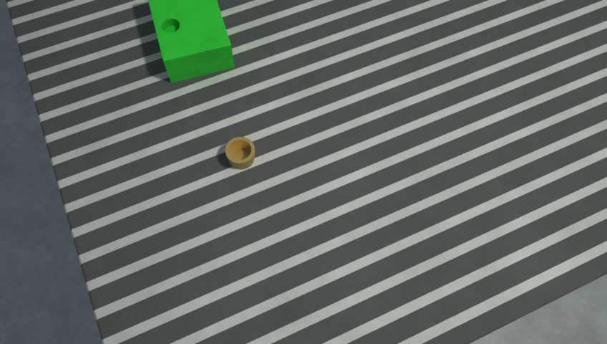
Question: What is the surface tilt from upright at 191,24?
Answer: about 90 degrees

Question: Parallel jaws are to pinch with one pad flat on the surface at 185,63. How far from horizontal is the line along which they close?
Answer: about 0 degrees

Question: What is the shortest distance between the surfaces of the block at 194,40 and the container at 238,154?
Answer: about 11 centimetres

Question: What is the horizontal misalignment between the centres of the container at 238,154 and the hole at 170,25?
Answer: about 18 centimetres

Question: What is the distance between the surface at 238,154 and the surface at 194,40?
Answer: about 15 centimetres

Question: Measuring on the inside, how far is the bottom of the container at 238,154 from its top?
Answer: about 2 centimetres

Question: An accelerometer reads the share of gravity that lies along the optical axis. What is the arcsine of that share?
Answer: about 66 degrees

